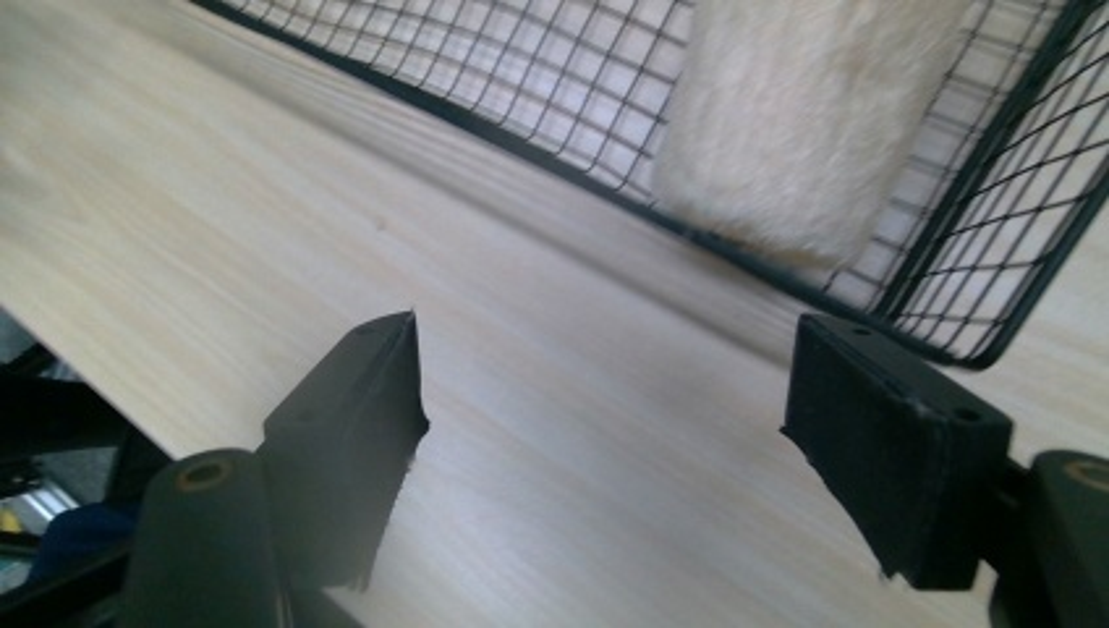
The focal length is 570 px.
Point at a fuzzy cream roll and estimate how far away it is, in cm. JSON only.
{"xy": [809, 79], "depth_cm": 12.9}
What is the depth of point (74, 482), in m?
1.299
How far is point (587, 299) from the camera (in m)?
0.210
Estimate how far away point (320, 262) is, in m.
0.247
